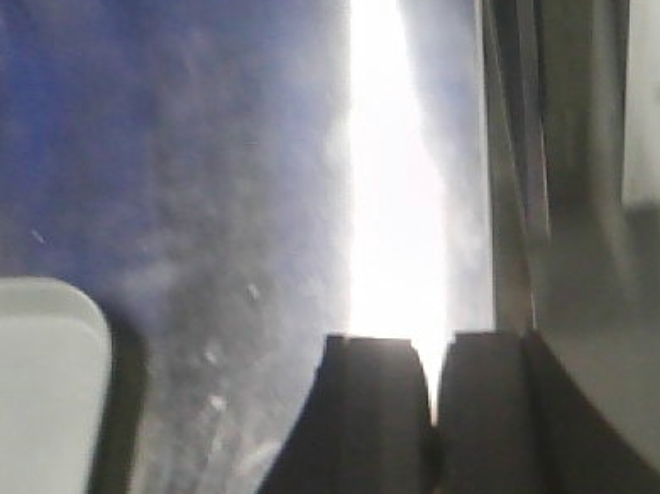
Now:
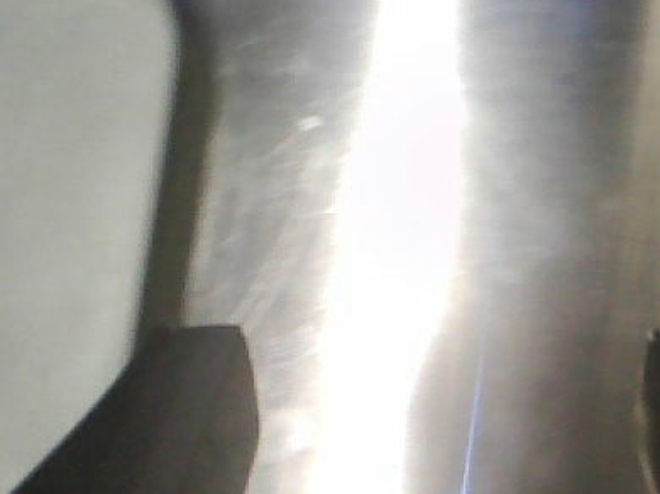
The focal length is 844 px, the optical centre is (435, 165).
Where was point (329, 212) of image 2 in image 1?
[232, 475]
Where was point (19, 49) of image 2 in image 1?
out of view
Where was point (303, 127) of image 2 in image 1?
[213, 405]
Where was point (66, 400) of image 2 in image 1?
out of view
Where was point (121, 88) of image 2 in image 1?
[71, 392]
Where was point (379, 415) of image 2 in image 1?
out of view
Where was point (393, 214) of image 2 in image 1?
hidden
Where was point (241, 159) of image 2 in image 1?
[163, 439]
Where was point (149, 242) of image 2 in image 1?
out of view
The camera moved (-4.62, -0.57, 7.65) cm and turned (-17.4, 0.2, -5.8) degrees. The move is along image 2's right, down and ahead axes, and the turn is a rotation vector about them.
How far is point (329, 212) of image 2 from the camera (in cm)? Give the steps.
In image 1: (232, 475)
Lens distortion: small
Corrected for the turn = (232, 475) rotated by (17.4, -0.2, 5.8) degrees = (224, 186)
Parallax in x = 224 − 329 = -105 px
Pixels from centre = 224 − 435 = -211 px
Depth = (focal length × move right − pixels from centre × move ahead) / parallax = (844 × (-4.62) − (-211) × 7.65) / (-105) = (-3899.28 − (-1614.15)) / (-105) = -2285.13 / (-105) = 21.8 cm
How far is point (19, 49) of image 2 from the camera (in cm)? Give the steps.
In image 1: out of view, so can't triangulate
Depth ≈ 23.8 cm
